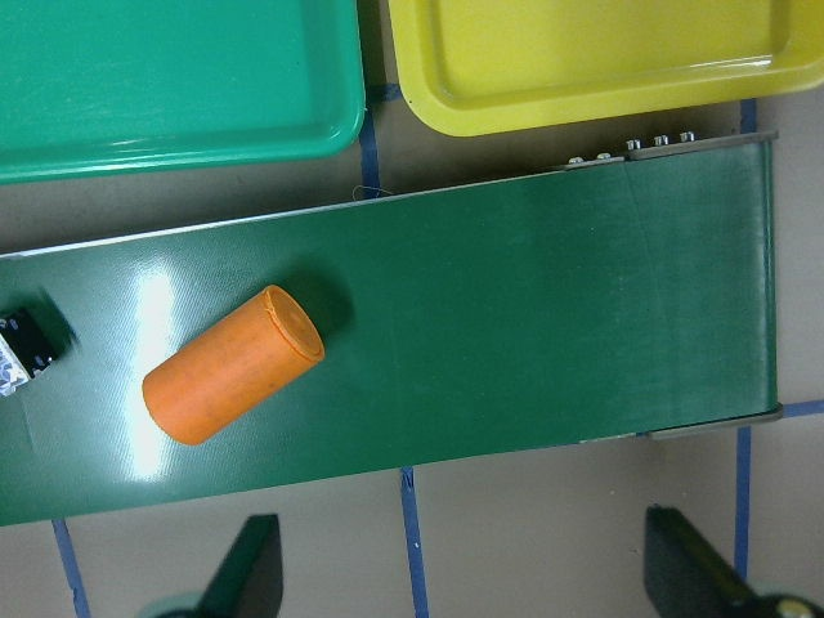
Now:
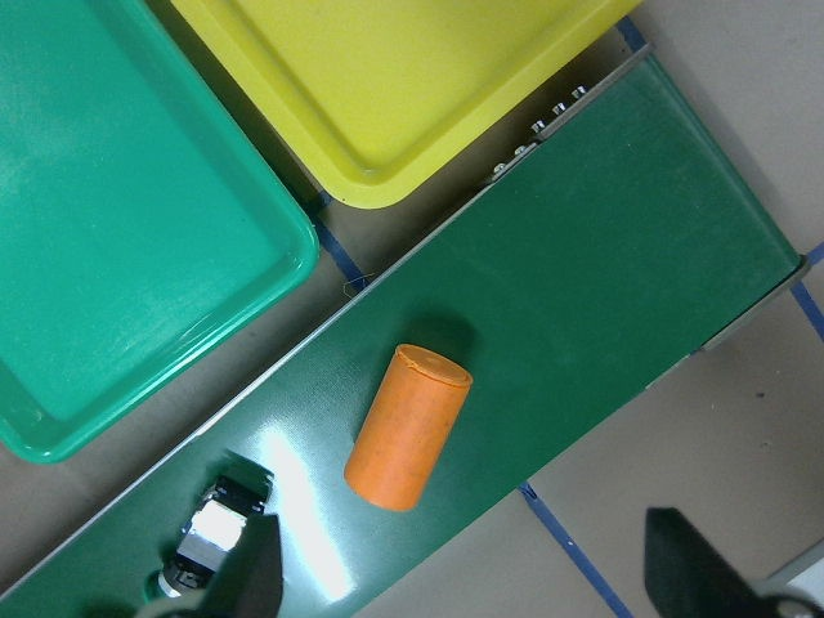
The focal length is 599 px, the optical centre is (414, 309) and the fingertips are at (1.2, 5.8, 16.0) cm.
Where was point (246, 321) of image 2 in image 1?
[236, 161]
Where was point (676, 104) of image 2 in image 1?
[763, 200]
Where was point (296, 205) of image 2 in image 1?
[361, 79]
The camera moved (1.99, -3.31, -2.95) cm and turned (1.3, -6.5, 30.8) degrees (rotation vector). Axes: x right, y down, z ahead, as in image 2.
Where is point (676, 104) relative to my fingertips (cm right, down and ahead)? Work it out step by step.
Same point in image 1: (763, 200)
Lens distortion: small
Without the rotation = (763, 200) rotated by (-1.3, 6.5, -30.8) degrees = (743, 15)
Disparity in y = 15 - 104 = -89 px
Pixels from centre = 15 - 309 = -294 px
Depth = (focal length * move down - pixels from centre * move ahead) / disparity = (599 * (-3.31) - (-294) * (-2.95)) / (-89) = (-1982.69 - 867.3) / (-89) = -2849.99 / (-89) = 32.0 cm
Right of the camera = (x - centre x) * depth / focal length = (676 - 414) * 32.0 / 599 = 14.0 cm
Down from the camera = (y - centre y) * depth / focal length = (104 - 309) * 32.0 / 599 = -11.0 cm
From the fingertips = (right, down, depth) - fingertips = (14.0, -11.0, 32.0) - (1.2, 5.8, 16.0) = (12.8, -16.8, 16.0) cm
Between the fingers? no
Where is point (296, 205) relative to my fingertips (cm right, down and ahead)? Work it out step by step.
Same point in image 1: (361, 79)
Lens distortion: small
Without the rotation = (361, 79) rotated by (-1.3, 6.5, -30.8) degrees = (322, 138)
Disparity in y = 138 - 205 = -67 px
Pixels from centre = 138 - 309 = -171 px
Depth = (focal length * move down - pixels from centre * move ahead) / disparity = (599 * (-3.31) - (-171) * (-2.95)) / (-67) = (-1982.69 - 504.45) / (-67) = -2487.14 / (-67) = 37.1 cm
Right of the camera = (x - centre x) * depth / focal length = (296 - 414) * 37.1 / 599 = -7.3 cm
Down from the camera = (y - centre y) * depth / focal length = (205 - 309) * 37.1 / 599 = -6.4 cm
From the fingertips = (right, down, depth) - fingertips = (-7.3, -6.4, 37.1) - (1.2, 5.8, 16.0) = (-8.5, -12.2, 21.1) cm
Between the fingers? no
